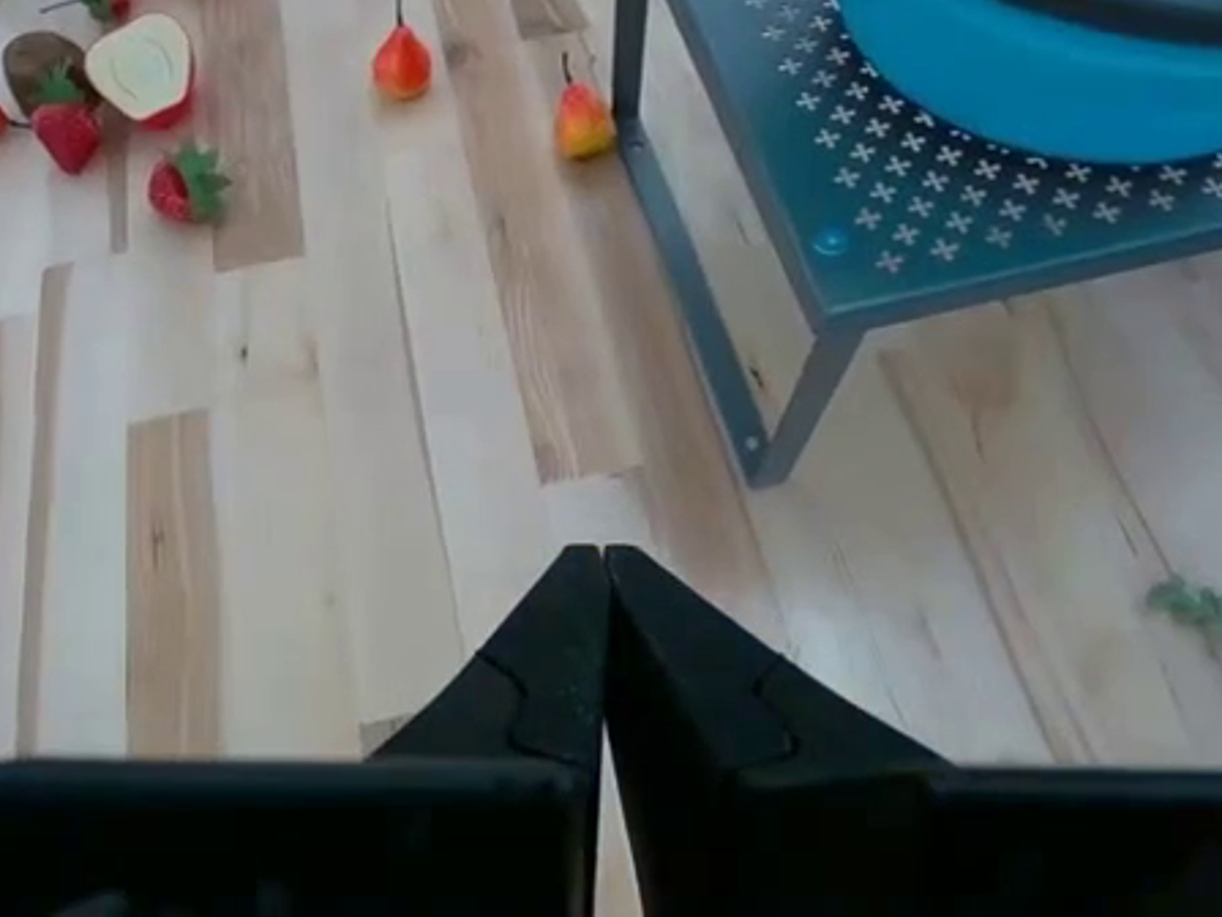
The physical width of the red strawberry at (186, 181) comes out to 3 centimeters.
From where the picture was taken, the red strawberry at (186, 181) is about 43 centimeters away.
